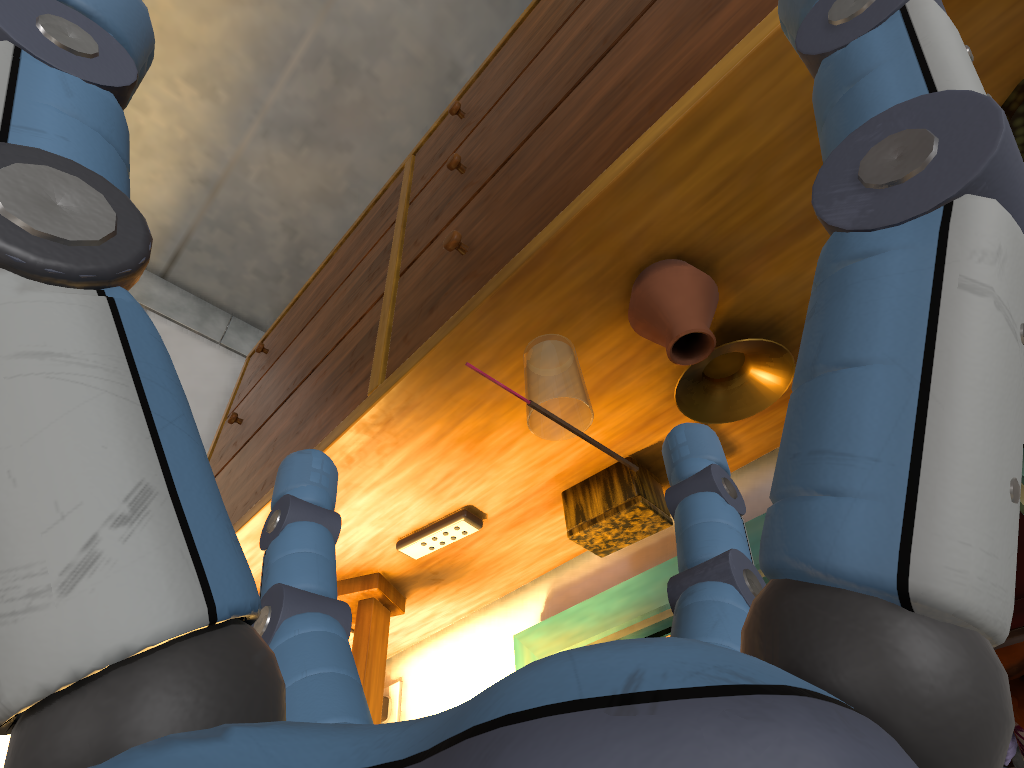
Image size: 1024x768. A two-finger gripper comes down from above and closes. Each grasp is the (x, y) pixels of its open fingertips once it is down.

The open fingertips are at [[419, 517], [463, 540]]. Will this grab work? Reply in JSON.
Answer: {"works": true}

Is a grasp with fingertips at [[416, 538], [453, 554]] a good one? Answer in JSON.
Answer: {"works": false, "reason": "finger_hits_object"}

